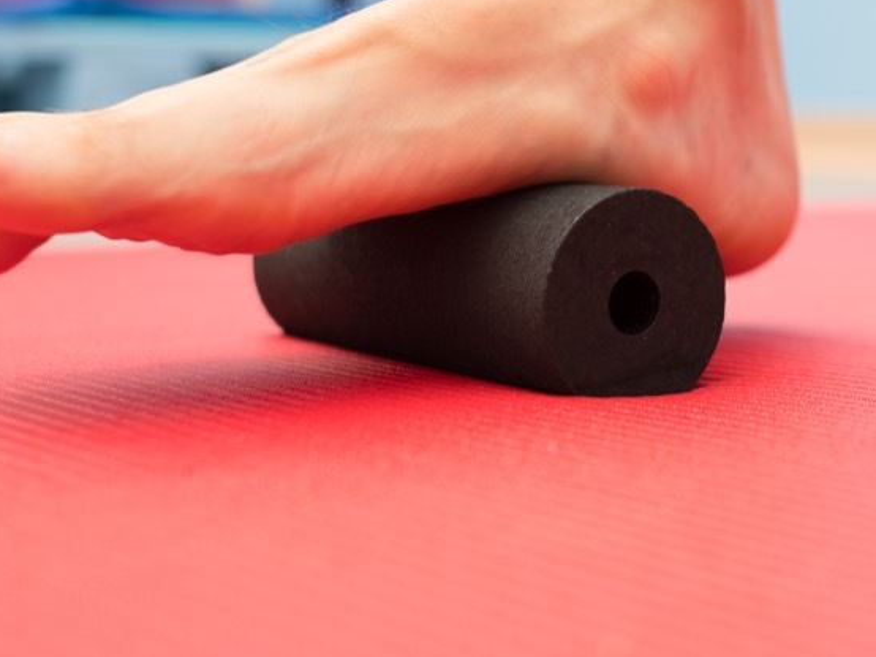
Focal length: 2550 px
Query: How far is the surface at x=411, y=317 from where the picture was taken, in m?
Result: 0.787 metres
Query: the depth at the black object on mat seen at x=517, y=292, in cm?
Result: 74.0 centimetres
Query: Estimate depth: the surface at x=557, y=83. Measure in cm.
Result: 78.3 centimetres
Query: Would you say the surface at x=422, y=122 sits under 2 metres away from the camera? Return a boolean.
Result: True
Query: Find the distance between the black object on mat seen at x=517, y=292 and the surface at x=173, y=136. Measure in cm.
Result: 10.8 centimetres
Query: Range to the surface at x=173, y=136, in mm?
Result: 706 millimetres
